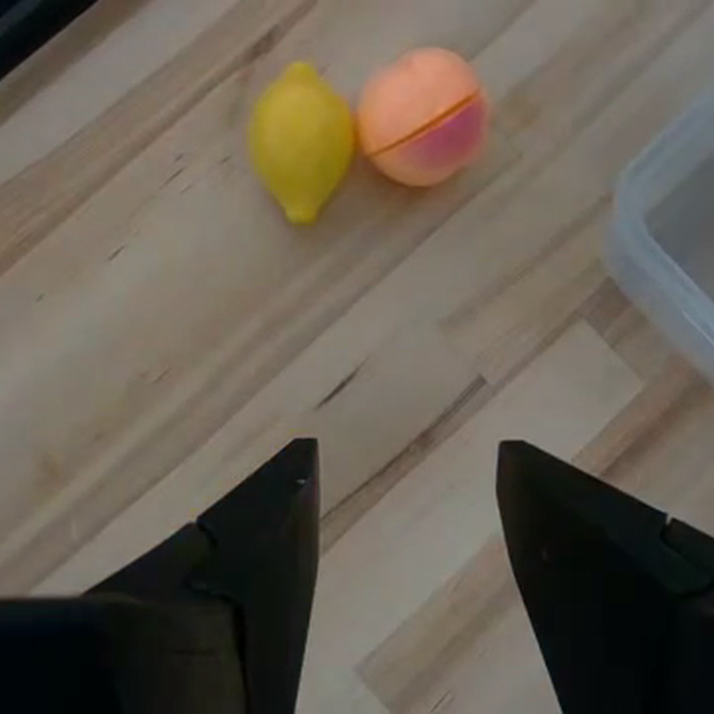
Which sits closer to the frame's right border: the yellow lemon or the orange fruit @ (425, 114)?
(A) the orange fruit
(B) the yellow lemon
A
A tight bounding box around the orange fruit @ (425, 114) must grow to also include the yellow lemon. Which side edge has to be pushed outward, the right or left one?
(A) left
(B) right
A
